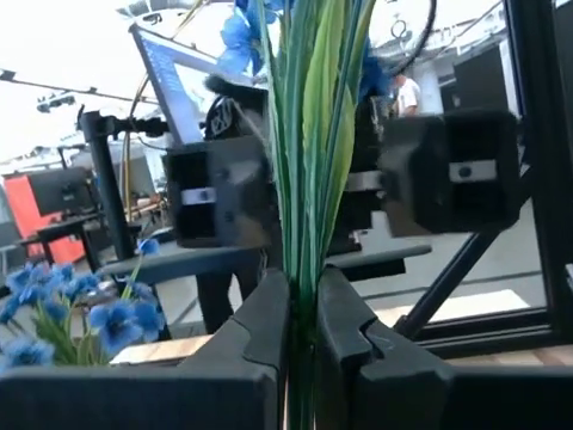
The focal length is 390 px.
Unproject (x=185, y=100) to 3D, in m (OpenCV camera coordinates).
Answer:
(-0.243, -0.273, 0.913)

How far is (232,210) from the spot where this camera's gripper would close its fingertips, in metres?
0.110

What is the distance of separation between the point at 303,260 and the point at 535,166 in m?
0.491

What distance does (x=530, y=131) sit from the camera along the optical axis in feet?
1.580

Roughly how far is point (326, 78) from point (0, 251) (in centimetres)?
580.3

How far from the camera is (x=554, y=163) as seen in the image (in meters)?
0.484

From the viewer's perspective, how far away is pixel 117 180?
986mm

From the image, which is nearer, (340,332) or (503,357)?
(340,332)

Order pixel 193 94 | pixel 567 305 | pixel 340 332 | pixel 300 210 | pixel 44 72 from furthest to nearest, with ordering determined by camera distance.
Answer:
pixel 44 72 > pixel 193 94 > pixel 567 305 > pixel 300 210 > pixel 340 332

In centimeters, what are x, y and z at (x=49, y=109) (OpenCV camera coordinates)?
(-291.3, -130.0, 451.6)

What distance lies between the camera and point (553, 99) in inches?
18.51

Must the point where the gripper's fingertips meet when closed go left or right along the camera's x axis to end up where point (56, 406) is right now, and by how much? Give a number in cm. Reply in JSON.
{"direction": "left", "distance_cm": 2.3}

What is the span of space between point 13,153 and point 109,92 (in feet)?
4.942

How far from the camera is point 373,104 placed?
23.1 cm

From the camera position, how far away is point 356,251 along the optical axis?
919 mm

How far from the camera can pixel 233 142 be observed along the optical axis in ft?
0.691

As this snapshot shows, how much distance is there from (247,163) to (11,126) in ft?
17.911

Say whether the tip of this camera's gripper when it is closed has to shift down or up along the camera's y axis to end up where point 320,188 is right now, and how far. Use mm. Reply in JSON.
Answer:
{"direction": "up", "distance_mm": 28}

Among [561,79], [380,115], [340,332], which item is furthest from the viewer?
[561,79]

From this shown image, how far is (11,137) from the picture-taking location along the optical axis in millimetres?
4440

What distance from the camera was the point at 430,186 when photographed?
0.633 ft

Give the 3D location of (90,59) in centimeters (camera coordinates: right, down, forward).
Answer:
(-201.5, -159.8, 380.6)

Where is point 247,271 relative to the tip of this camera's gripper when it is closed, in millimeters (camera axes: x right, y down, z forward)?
(-94, 113, 796)

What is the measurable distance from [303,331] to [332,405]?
0.074 feet

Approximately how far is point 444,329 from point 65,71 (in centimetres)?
433.2

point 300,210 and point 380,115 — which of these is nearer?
point 300,210

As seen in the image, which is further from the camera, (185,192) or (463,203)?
(185,192)
